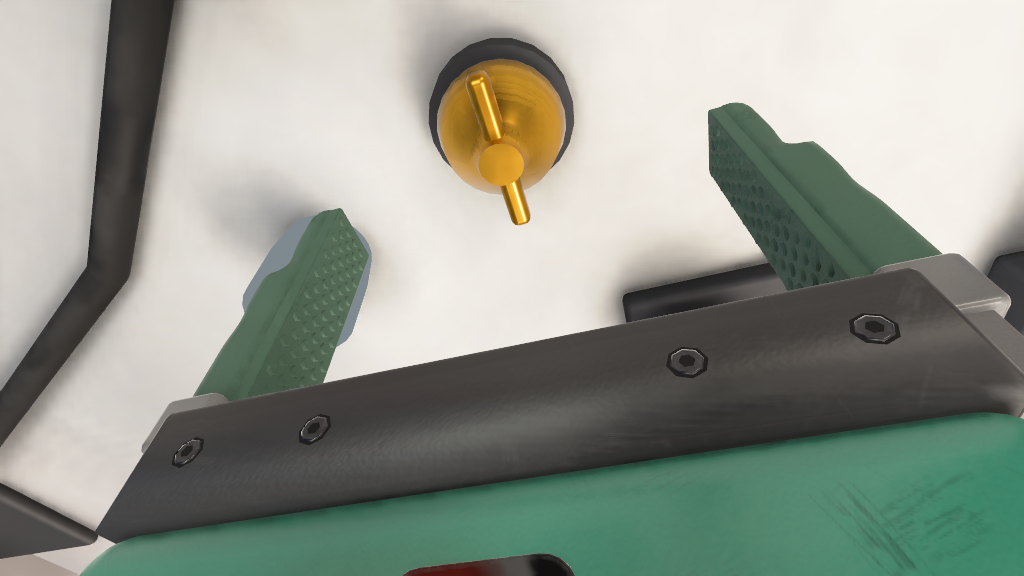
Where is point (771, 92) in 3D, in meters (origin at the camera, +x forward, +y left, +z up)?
(0.204, -0.109, 0.082)

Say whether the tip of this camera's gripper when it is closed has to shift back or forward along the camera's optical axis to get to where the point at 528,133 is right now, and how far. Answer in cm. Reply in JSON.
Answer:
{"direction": "forward", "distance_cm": 2.6}

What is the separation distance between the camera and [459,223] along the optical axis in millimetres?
244

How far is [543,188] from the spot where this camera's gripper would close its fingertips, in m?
0.085

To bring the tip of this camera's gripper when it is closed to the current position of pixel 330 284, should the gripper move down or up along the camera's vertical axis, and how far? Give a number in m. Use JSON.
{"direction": "down", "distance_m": 0.029}

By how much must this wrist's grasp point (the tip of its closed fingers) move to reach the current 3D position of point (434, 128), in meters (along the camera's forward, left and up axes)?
(0.052, 0.035, 0.036)

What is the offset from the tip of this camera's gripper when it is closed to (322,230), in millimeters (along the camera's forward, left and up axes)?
(-6, 59, -13)

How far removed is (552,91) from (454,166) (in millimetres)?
47

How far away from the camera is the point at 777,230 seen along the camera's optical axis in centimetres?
10.2

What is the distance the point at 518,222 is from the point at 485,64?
0.194ft

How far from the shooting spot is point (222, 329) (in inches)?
11.44

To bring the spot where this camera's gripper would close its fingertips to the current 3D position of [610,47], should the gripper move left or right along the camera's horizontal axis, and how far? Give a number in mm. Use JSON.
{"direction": "right", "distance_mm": 36}

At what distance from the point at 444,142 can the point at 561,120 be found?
0.046 metres

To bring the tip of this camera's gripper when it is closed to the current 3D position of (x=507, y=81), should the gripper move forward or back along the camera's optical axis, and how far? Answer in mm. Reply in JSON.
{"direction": "forward", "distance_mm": 23}

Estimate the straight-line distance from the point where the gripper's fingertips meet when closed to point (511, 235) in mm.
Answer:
100

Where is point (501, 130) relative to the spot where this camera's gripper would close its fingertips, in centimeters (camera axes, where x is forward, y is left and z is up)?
(1.9, 0.6, 2.4)

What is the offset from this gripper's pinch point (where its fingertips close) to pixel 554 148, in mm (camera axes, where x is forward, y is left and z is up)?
(36, -14, 23)

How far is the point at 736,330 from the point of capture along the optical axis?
0.198ft

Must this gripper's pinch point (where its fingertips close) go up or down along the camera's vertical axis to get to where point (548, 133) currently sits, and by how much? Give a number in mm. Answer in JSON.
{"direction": "up", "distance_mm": 27}

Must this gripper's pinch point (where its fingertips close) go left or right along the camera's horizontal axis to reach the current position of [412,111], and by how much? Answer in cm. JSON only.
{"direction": "left", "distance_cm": 4.5}
